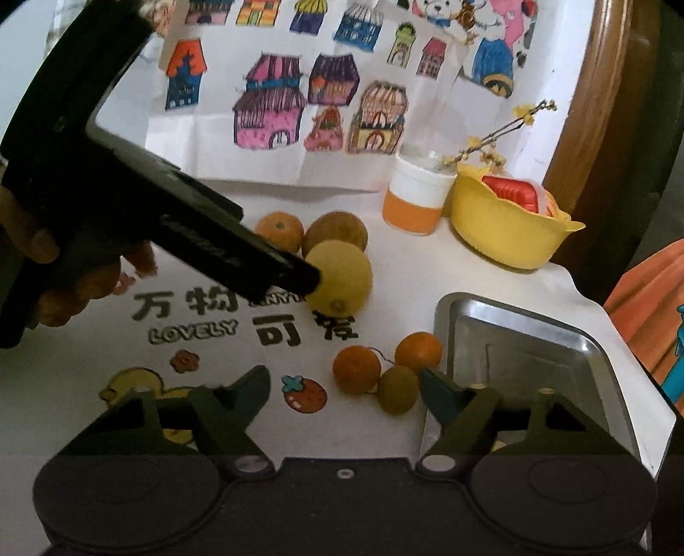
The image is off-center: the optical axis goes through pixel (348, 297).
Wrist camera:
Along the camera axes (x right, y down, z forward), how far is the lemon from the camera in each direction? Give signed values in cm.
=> (-0.2, -1.4, 22.3)
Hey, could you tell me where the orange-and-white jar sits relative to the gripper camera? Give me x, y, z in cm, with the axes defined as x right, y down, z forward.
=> (8.9, -12.3, 38.0)
